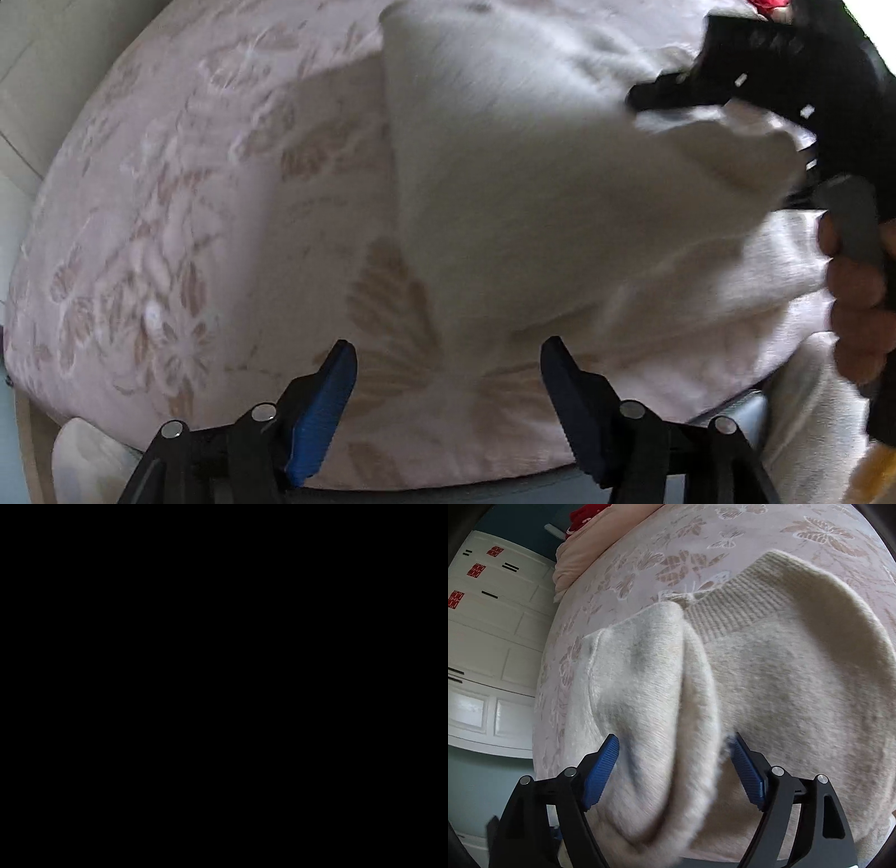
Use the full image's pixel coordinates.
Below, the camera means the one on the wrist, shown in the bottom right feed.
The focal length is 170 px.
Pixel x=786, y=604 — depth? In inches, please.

4.1

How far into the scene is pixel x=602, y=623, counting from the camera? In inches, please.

12.4

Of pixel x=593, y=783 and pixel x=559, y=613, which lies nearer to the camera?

pixel x=593, y=783

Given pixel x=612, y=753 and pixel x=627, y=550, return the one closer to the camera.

pixel x=612, y=753

